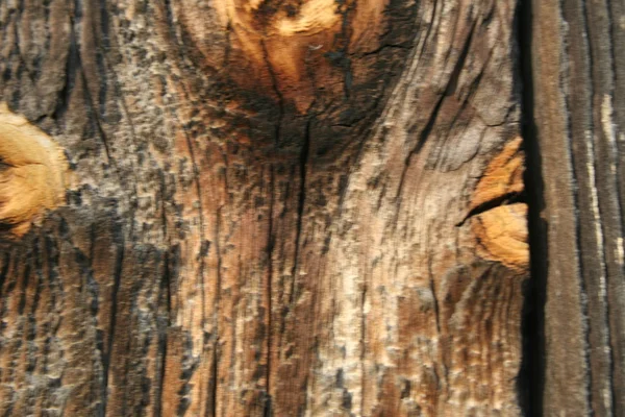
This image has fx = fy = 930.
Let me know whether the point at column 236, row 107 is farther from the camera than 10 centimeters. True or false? true
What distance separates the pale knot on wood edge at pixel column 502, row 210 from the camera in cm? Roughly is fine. 20
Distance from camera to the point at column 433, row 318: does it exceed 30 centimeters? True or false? false
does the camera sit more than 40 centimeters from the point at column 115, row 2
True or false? false
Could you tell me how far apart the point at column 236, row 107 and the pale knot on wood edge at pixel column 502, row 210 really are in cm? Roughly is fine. 6
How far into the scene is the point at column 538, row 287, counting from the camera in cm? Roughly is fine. 21
